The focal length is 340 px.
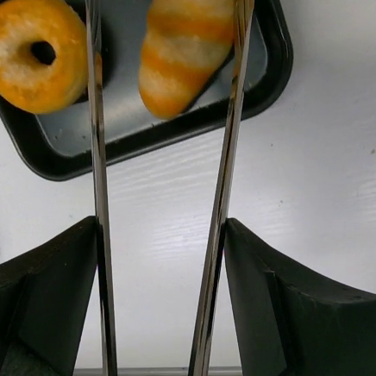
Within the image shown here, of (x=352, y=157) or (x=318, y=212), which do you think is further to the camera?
(x=318, y=212)

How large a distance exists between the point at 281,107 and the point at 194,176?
8.7cm

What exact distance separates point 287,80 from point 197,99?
0.230 feet

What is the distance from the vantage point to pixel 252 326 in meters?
0.10

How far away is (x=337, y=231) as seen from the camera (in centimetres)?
26.5

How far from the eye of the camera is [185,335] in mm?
350

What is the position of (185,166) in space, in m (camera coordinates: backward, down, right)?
(-0.282, -0.018, -0.003)

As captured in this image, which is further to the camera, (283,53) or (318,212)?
(318,212)

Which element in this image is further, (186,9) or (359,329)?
(186,9)

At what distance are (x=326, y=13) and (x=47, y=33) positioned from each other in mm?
191

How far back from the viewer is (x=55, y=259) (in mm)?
94

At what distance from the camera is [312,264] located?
28.1 cm

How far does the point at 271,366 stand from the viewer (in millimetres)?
77

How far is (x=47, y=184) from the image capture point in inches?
13.00

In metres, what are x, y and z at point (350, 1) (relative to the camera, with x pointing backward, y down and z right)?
(-0.211, -0.116, 0.101)

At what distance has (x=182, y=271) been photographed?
0.32m

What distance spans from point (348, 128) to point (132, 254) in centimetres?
21.9
